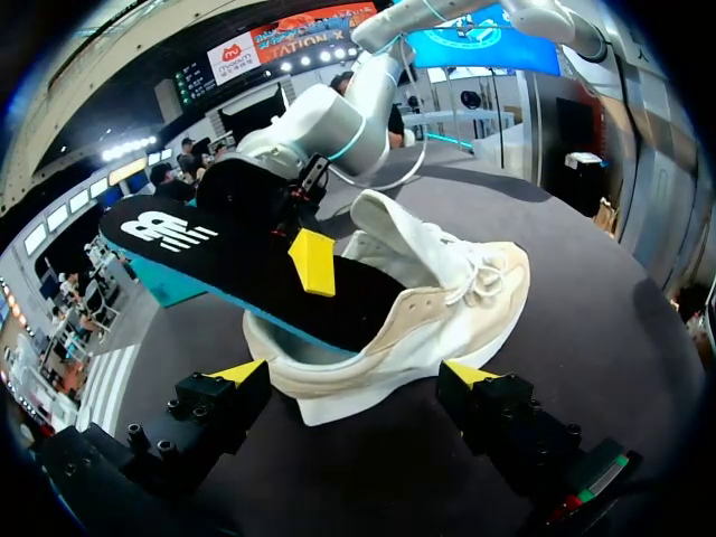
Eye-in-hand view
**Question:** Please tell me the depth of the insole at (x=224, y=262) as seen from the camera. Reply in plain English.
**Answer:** Close to 4.4 in.

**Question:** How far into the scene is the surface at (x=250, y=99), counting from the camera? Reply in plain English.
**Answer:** 180.2 in from the camera.

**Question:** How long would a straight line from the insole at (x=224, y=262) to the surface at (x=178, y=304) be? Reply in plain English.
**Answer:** 17.5 in

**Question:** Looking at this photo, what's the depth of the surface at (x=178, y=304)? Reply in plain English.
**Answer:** Approximately 16.3 in.

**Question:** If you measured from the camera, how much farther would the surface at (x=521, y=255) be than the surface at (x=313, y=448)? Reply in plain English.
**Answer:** by 1.0 in

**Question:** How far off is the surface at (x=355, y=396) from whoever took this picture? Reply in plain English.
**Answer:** 7.0 in, roughly.

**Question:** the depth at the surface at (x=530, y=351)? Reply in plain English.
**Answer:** It's roughly 7.1 in from the lens.

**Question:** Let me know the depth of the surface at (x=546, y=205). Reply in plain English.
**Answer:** Around 13.9 in.

